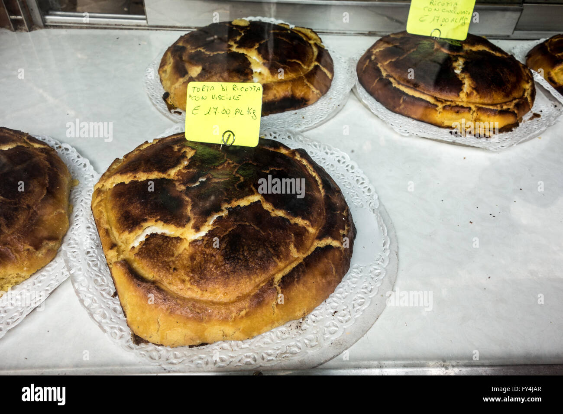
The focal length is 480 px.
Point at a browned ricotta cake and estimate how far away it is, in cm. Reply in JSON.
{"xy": [220, 237], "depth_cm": 44.0}
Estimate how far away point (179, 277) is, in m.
0.426
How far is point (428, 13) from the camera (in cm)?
65.0
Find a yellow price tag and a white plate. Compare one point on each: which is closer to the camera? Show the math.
Yellow price tag: at (223, 112), depth ~ 49.0 cm
White plate: at (292, 334), depth ~ 43.6 cm
Depths: 43.6 < 49.0
Answer: white plate
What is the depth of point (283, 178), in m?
0.490
